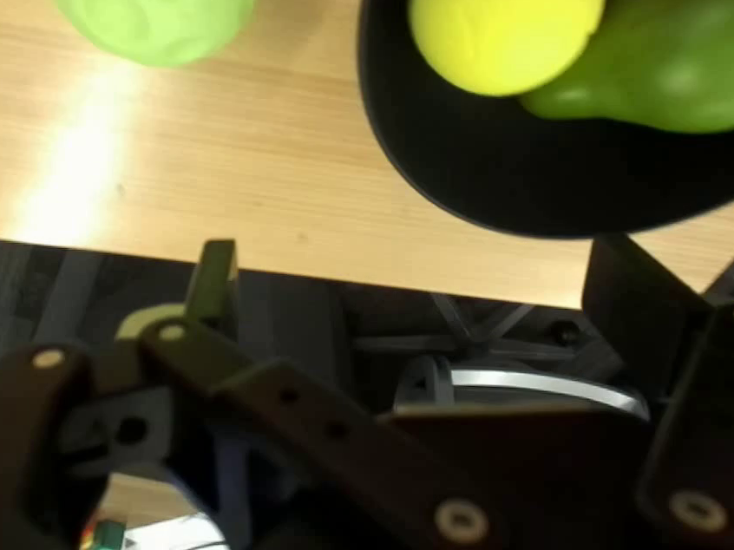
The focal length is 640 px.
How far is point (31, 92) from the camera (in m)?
0.267
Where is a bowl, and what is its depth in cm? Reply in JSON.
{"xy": [565, 186], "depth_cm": 22.8}
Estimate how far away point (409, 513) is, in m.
0.068
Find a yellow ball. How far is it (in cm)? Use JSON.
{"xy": [508, 8], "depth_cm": 17.3}
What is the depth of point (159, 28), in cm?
18.2
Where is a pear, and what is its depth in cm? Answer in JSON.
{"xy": [708, 39], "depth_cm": 17.4}
